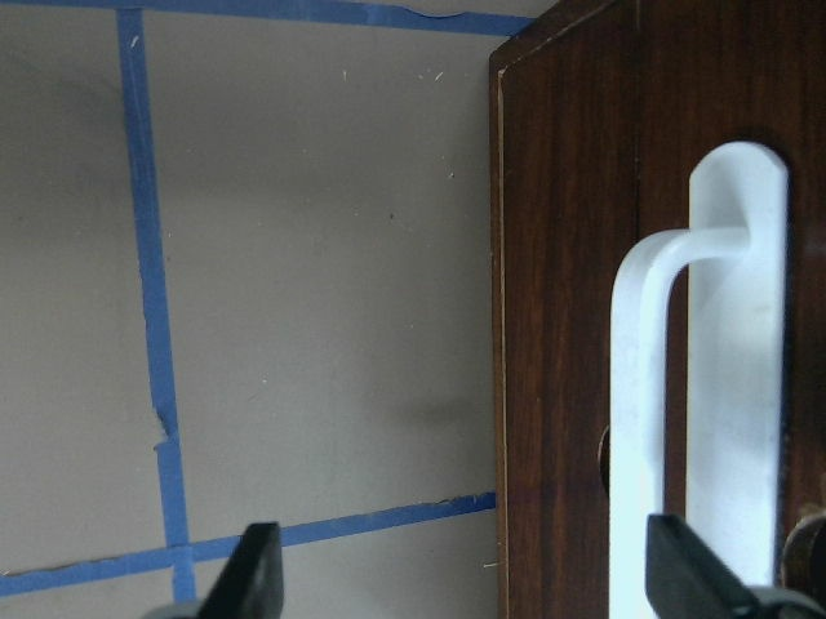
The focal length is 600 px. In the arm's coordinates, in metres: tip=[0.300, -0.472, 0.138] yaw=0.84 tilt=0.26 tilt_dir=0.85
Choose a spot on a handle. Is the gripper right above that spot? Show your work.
Handle: pixel (704, 388)
Spot straight below the gripper: (366, 404)
Error right in the picture ≈ 0.064 m
Error up in the picture ≈ 0.037 m
Picture right, in the arm's axes = (cos(yaw), sin(yaw)) = (cos(0.84), sin(0.84)) = (0.667, 0.745)
Picture up, in the arm's axes = (-sin(yaw), cos(yaw)) = (-0.745, 0.667)
Move = error right × picture right + error up × picture up = 0.064 × (0.667, 0.745) + 0.037 × (-0.745, 0.667) = (0.015, 0.072) m
New position = tip + move = (0.300, -0.472) + (0.015, 0.072) = (0.315, -0.400) m
Distance to move = √(0.015² + 0.072²) = 0.074 m
Lined up (within 0.02 m)? 0.074 ≥ 0.02, so no
